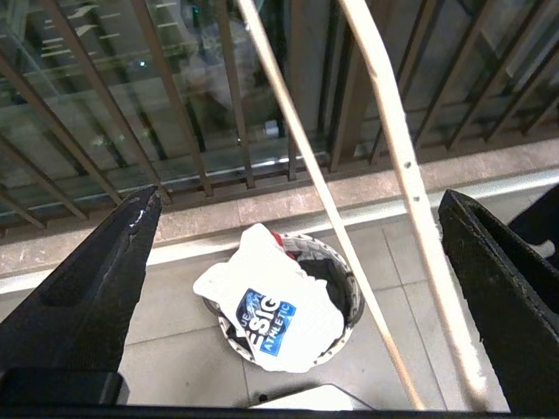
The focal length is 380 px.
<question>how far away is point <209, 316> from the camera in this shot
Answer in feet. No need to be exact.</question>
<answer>~4 feet</answer>
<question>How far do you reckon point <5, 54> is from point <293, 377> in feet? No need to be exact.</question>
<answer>~4 feet</answer>
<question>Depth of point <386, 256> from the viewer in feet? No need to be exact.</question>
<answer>~5 feet</answer>
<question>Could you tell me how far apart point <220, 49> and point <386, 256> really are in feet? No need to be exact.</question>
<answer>~3 feet</answer>
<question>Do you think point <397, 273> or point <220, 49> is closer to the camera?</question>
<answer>point <220, 49></answer>
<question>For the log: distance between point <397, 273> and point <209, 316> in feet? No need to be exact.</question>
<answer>~2 feet</answer>
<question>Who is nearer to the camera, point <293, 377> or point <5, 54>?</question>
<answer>point <5, 54></answer>
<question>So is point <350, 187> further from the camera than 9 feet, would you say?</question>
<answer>no</answer>
